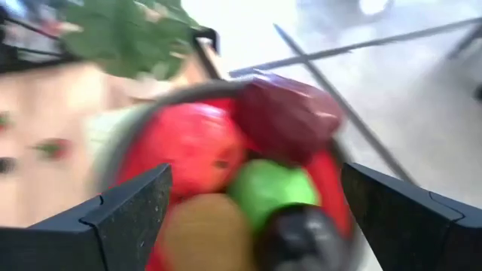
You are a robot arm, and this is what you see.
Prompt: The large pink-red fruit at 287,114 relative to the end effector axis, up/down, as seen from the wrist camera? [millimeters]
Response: up 8

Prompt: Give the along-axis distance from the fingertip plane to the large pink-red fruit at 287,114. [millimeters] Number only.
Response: 69

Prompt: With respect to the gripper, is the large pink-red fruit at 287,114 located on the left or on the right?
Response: right

